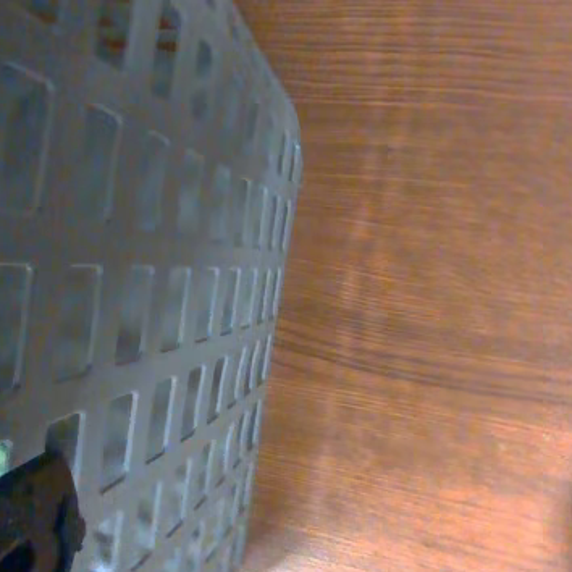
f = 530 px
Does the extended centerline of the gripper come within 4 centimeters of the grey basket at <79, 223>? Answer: no
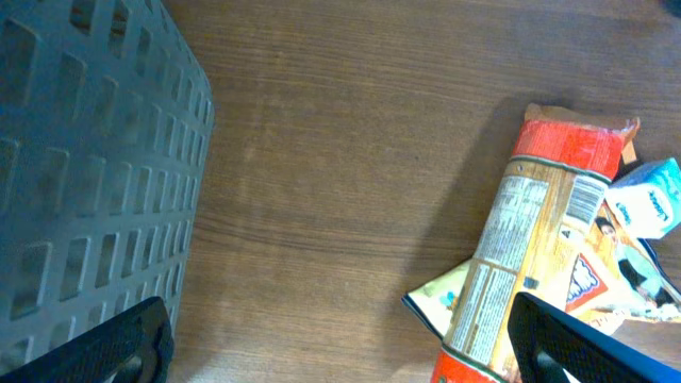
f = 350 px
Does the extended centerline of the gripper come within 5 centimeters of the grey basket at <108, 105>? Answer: no
